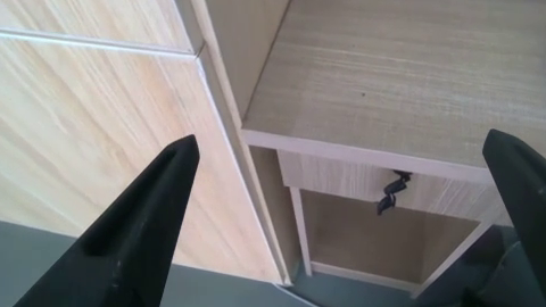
Q1. Estimate depth: the spot at (339, 33).
A1. about 44.9 centimeters

Q2. quick check: the spot at (451, 41) or the spot at (29, 276) closer to cam?
A2. the spot at (451, 41)

Q3. How far into the scene is the spot at (224, 258), counting from the camera?
A3. about 80.8 centimeters

Q4. For the spot at (159, 9) and the spot at (386, 25), whose distance to the camera is larger?
A4. the spot at (386, 25)

Q5. depth of the spot at (3, 141)
A5. about 51.9 centimeters

Q6. How far are the spot at (3, 141) and the spot at (339, 33) from each other?
A6. about 46.0 centimeters

